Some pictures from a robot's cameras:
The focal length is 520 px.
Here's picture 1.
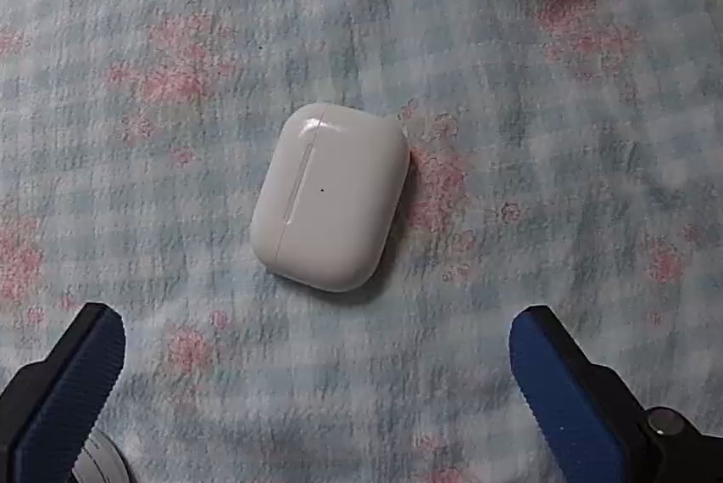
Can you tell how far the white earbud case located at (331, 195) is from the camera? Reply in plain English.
Relative to the camera, the white earbud case located at (331, 195) sits at a depth of 0.163 m.
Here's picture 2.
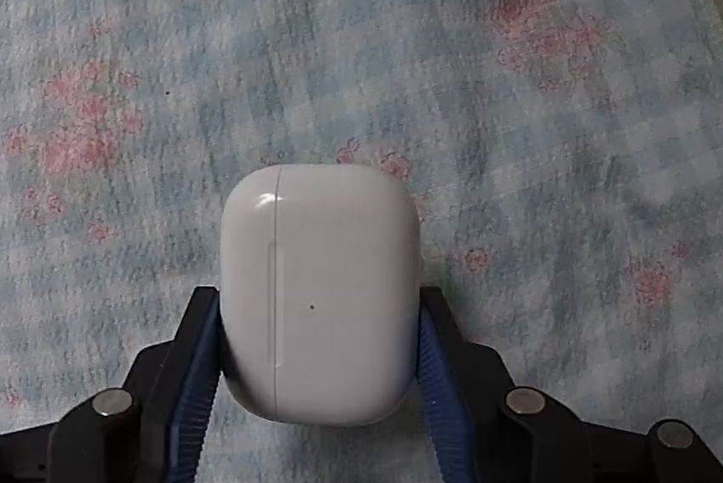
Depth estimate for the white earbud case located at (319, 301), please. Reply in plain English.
Measured from the camera, the white earbud case located at (319, 301) is 0.104 m away.
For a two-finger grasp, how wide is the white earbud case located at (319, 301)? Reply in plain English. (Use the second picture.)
Width-wise, the white earbud case located at (319, 301) comes in at 0.042 m.
